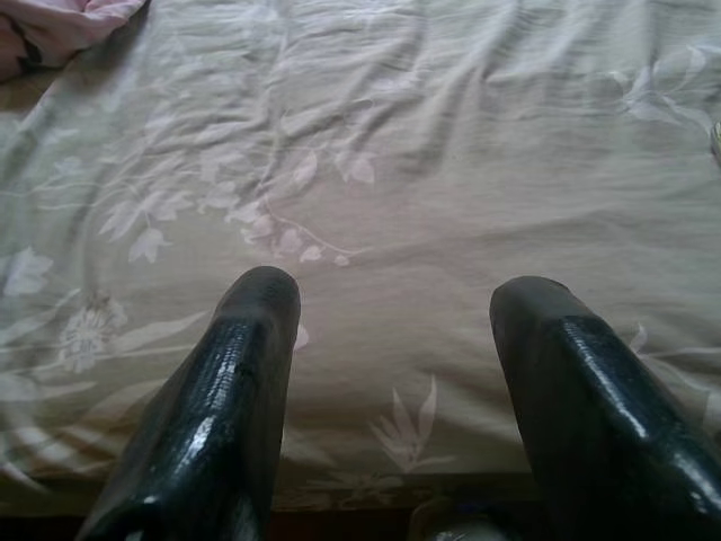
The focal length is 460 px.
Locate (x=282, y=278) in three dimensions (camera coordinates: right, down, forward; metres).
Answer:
(-0.017, 0.002, 0.098)

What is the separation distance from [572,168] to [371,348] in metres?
0.21

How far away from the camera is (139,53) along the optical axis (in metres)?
0.45

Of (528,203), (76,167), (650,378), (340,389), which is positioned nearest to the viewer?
(650,378)

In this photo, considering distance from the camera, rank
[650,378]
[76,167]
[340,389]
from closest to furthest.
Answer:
[650,378] < [340,389] < [76,167]

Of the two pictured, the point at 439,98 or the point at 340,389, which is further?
the point at 439,98

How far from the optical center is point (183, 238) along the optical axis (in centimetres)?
34.8

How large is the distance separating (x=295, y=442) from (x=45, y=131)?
35.3 cm

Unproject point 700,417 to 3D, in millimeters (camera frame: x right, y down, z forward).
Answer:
(207, 90, 273)

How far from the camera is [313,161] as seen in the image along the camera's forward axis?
1.226 feet

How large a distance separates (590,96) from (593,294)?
7.32 inches

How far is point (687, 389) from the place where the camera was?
0.28m

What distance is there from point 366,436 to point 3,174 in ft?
1.21

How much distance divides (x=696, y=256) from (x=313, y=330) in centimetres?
26.7

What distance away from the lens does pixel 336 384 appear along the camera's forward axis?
294 millimetres

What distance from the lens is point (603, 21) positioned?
42.5 cm

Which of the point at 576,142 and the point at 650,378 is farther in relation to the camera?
the point at 576,142

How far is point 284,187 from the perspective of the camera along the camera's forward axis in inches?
14.35

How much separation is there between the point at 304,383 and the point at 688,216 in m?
0.30

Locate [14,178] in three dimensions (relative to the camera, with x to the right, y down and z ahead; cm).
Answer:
(-29.1, -7.7, 37.8)

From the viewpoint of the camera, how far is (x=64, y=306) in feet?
1.08

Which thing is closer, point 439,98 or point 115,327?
point 115,327

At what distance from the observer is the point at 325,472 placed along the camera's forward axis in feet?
1.00
